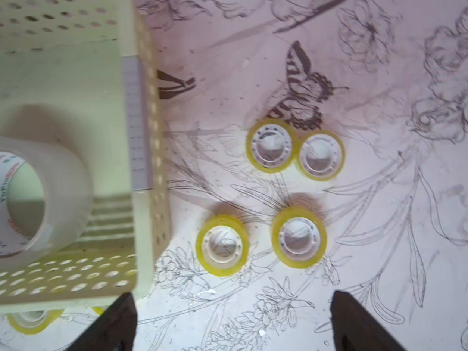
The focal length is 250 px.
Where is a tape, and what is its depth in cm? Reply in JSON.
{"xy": [298, 227], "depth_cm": 23.8}
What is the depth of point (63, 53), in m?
0.247
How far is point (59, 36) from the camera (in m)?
0.232
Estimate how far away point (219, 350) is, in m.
0.240
